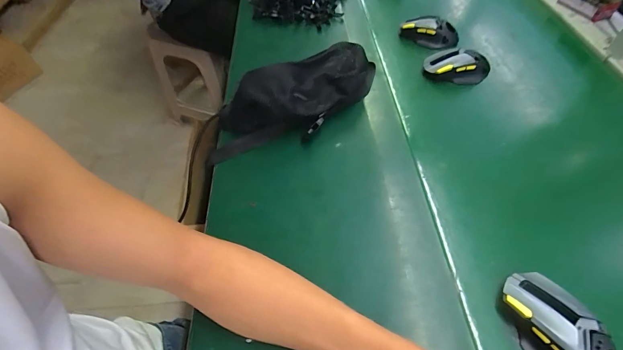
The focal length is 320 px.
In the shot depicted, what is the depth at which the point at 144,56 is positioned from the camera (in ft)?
5.75

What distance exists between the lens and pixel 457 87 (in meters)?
0.57

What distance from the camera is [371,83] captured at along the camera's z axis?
570mm

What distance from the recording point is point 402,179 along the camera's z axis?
1.467ft

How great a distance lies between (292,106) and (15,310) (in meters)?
0.36

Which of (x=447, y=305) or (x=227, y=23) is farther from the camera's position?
(x=227, y=23)

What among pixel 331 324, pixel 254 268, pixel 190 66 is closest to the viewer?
pixel 331 324

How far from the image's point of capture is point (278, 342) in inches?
12.46

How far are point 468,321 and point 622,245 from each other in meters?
0.83

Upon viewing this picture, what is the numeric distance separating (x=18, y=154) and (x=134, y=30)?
6.513 ft

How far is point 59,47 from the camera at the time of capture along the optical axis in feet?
6.69

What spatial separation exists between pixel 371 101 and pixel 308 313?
1.223ft

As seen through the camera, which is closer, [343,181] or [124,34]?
[343,181]

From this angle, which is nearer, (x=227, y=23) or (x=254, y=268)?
(x=254, y=268)

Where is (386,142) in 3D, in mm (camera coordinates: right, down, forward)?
(117, -51, 496)

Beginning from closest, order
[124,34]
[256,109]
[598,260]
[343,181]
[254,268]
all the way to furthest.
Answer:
1. [254,268]
2. [343,181]
3. [256,109]
4. [598,260]
5. [124,34]

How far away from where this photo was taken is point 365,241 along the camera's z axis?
0.40 m

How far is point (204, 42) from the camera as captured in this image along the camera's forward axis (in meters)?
1.09

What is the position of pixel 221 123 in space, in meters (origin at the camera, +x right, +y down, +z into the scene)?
(-0.154, -0.089, 0.546)

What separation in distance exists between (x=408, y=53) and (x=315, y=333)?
556mm

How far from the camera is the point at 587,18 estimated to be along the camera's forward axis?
62.7 centimetres

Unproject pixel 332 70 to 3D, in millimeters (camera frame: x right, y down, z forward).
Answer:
(33, -167, 509)

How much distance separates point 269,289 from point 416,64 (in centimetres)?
50.1
